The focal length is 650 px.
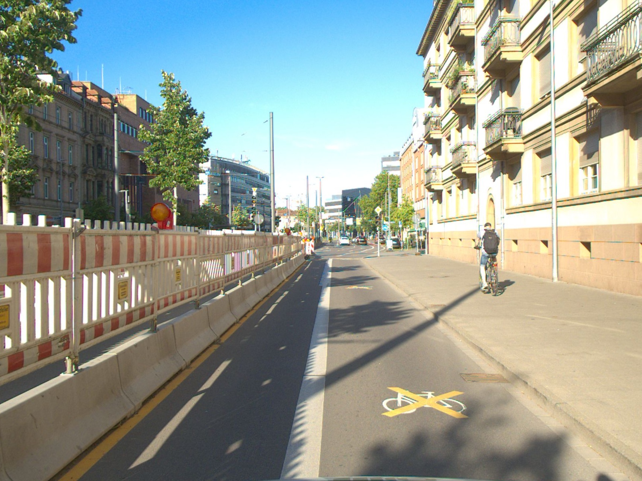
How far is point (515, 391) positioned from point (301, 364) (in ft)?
8.49

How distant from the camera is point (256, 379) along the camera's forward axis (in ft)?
23.5

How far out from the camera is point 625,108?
48.7 feet

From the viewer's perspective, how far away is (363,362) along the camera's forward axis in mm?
8143

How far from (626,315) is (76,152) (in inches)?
2775

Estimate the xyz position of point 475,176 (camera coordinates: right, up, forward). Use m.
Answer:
(7.68, 3.04, 31.94)

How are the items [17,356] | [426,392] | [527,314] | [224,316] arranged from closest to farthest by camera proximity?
[17,356], [426,392], [224,316], [527,314]

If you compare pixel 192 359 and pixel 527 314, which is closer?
pixel 192 359

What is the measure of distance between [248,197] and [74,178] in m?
35.2

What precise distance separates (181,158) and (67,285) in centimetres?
1525

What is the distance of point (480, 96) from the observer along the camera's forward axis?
3022 cm

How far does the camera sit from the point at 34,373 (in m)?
4.22

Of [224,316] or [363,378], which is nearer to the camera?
[363,378]

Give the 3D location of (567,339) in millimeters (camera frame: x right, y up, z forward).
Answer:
(3477, -1337, 8995)

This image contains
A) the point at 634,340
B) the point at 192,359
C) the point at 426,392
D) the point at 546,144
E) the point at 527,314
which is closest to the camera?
the point at 426,392

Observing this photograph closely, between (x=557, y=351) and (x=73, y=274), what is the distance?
6008mm

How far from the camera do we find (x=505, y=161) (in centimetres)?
2589

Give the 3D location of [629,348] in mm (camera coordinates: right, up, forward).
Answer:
(3901, -1303, 8039)

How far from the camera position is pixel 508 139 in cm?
2299

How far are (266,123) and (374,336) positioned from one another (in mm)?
37417

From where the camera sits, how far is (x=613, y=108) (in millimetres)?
15394

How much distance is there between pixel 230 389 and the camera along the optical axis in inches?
270

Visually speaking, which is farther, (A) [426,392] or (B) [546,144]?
(B) [546,144]
